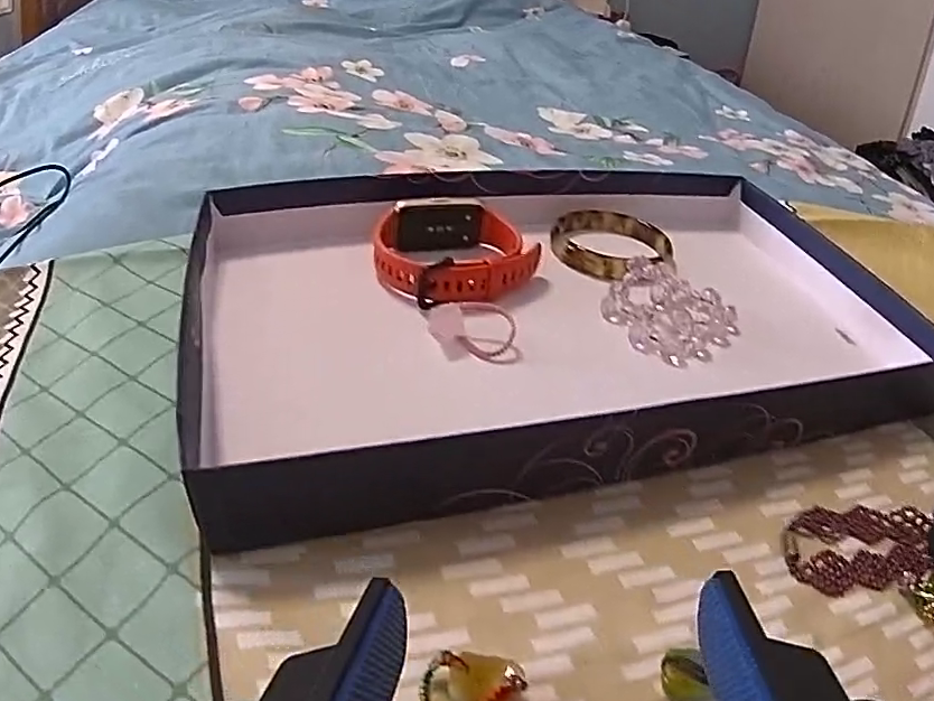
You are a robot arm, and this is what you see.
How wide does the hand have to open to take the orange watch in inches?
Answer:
2.9 in.
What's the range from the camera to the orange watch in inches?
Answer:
11.9 in.
